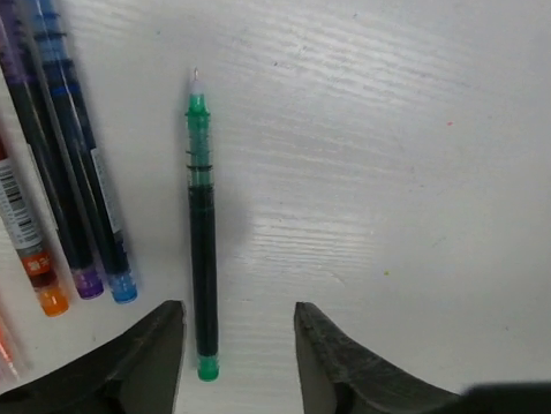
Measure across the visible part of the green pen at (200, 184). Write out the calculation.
Actual span: about 12.4 cm
Edges: (197, 70), (207, 380)
Span in pixels = sqrt((207 - 197)^2 + (380 - 70)^2) = 310 px
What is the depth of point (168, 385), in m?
0.131
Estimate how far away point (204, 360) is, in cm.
19.0
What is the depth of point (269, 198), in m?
0.174
